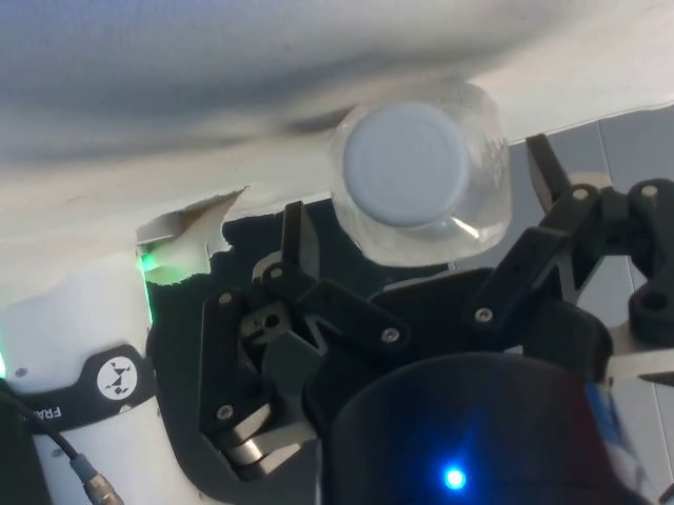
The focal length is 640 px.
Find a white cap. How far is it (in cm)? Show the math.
Location: (405, 153)
Edges: (343, 164), (468, 164)
Size in the image = 468 - 343 = 125 px
Physical size: about 3.1 cm
Distance from the camera = focal length * physical size / size in the image = 640 * 3.1 / 125 = 15.9 cm
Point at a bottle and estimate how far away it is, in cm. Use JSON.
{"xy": [422, 184], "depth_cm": 15.9}
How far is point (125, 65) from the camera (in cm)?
12.3
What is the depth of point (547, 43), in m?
0.201
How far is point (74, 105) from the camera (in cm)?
14.2
